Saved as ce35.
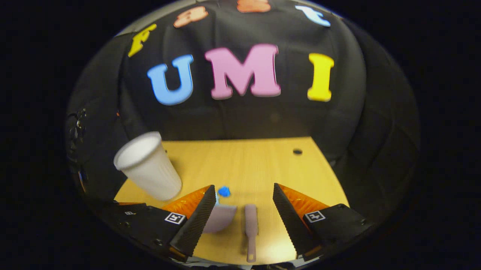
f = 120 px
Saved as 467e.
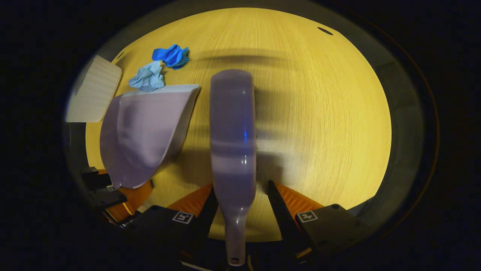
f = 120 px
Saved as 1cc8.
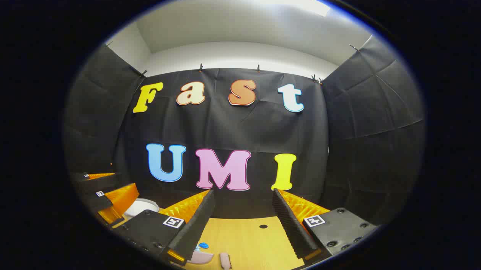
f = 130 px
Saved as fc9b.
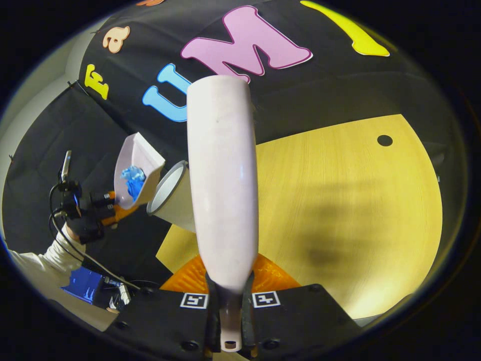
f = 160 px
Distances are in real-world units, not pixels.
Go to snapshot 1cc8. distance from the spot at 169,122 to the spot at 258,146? about 74.7 cm
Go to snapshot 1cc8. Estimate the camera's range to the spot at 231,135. about 87.3 cm
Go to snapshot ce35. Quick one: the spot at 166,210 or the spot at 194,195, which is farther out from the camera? the spot at 194,195
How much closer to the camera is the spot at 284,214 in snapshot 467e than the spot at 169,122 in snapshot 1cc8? 82.4 cm
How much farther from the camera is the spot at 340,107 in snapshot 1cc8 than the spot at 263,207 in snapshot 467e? 58.2 cm
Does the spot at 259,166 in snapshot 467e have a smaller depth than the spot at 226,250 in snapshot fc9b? no
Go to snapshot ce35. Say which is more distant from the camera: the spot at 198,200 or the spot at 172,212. the spot at 198,200
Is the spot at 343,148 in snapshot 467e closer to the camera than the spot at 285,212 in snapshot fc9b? yes
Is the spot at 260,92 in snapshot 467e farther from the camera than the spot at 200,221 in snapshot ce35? yes
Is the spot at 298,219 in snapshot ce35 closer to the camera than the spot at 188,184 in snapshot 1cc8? yes
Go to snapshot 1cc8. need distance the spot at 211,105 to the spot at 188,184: about 72.0 cm
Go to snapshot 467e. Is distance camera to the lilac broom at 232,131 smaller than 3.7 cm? no
